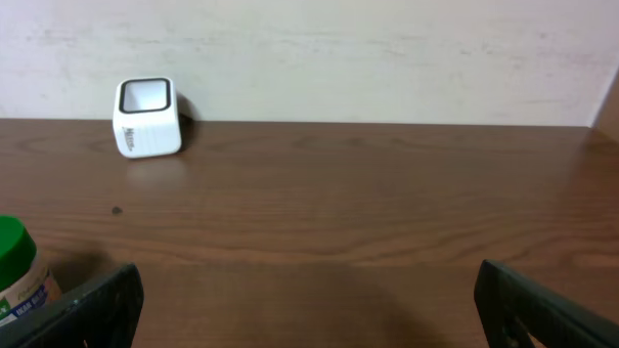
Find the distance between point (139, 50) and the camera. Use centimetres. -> Point (139, 50) appears at a camera distance of 54cm.
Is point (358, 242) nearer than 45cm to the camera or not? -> yes
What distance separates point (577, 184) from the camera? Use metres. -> From where the picture was taken, point (577, 184) is about 0.45m away.
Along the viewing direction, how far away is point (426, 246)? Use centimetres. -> In camera coordinates, point (426, 246) has a depth of 34cm.
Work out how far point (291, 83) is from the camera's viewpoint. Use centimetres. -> Seen from the camera, point (291, 83) lies at a depth of 57cm.
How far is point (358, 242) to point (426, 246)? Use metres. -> In the real scene, point (358, 242) and point (426, 246) are separated by 0.07m, point to point.
